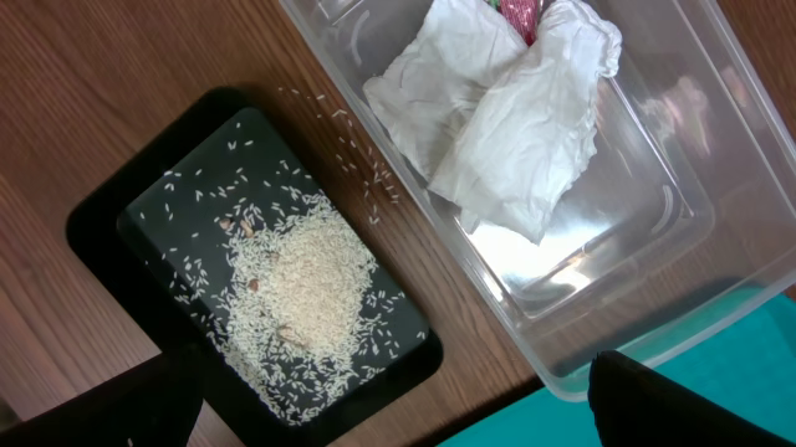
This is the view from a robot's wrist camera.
hand lateral shift for the shallow black rectangular tray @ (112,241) (cm):
24.4 left
the shallow black rectangular tray forward distance from tips along the gripper's axis (cm):
22.8
